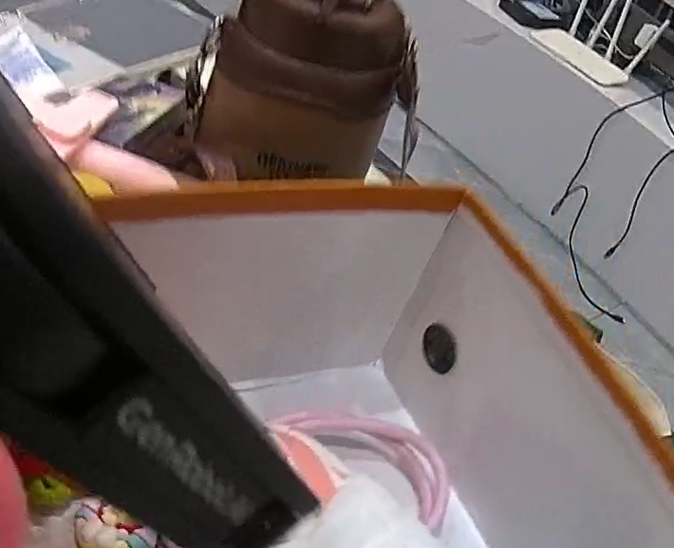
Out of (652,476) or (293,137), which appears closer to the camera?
(652,476)

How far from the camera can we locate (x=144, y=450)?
2.73 inches

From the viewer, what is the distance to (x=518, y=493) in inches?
11.05

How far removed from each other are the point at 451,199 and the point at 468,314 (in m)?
0.05

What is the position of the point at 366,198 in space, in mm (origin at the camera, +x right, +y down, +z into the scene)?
(11, -29, 277)

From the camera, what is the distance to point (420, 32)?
150.7 cm

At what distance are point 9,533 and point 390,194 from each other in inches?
7.35

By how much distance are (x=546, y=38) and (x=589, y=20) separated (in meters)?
0.14

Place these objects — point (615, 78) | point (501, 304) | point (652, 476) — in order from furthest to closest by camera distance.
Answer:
1. point (615, 78)
2. point (501, 304)
3. point (652, 476)

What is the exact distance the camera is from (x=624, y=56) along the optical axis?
1352 mm

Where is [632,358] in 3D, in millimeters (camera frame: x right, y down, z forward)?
(517, 136, 1171)

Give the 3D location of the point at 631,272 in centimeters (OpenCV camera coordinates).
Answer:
(54.7, -1.8, 126.0)

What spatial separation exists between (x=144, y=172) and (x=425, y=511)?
0.790ft

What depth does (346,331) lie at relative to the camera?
0.33m

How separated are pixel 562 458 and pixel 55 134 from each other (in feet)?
1.04

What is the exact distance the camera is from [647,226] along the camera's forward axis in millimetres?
1217

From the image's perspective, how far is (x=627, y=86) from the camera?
1.30m

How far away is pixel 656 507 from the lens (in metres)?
0.22

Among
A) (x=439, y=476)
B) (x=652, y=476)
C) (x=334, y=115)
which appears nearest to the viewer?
(x=652, y=476)

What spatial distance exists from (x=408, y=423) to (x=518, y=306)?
0.319 feet

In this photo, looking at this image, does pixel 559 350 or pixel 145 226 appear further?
pixel 559 350

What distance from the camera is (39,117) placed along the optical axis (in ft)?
1.27
